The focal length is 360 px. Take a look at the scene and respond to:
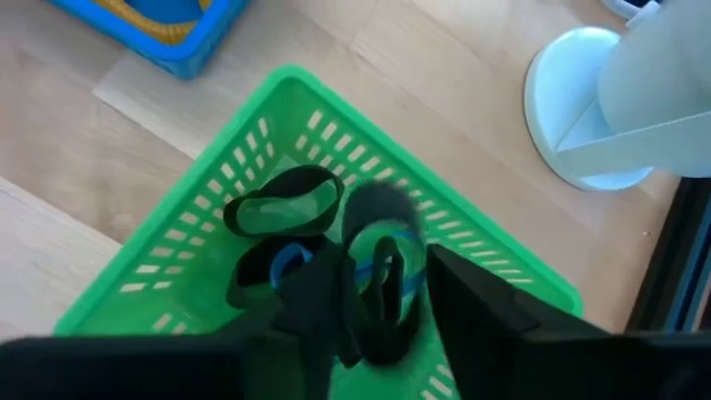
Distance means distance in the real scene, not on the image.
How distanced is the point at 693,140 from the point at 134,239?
21.1cm

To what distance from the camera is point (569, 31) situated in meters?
0.222

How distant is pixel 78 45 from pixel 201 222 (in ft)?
0.335

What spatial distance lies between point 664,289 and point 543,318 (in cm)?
22.3

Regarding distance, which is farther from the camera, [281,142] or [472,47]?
[472,47]

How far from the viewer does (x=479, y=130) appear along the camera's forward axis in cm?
20.9

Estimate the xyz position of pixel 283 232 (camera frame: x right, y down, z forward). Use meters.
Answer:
(-0.028, 0.014, 0.147)

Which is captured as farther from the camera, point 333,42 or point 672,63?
point 333,42

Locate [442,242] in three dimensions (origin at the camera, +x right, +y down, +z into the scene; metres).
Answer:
(0.041, 0.021, 0.169)

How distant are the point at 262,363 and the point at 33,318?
0.163 m

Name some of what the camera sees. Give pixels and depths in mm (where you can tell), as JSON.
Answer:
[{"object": "black clip", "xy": [378, 277]}, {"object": "green basket", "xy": [332, 222], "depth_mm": 155}]

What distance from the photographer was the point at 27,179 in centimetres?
14.8

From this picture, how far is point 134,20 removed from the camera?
0.161 metres

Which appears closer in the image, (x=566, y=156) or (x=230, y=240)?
(x=230, y=240)

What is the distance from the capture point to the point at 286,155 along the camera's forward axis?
0.565 ft

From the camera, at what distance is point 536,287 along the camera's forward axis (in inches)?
6.05

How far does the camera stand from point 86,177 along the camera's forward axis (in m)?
0.154

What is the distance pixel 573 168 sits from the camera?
20.8 cm
